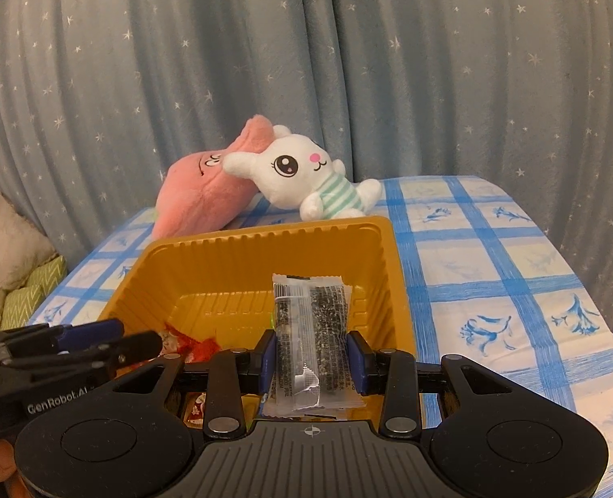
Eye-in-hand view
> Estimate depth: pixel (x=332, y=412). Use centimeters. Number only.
11.8
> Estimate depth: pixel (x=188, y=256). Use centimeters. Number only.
31.1
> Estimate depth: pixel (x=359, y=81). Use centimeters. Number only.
49.7
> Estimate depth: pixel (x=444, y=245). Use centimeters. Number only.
34.2
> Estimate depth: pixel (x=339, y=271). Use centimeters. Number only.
29.3
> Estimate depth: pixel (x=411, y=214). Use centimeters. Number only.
41.8
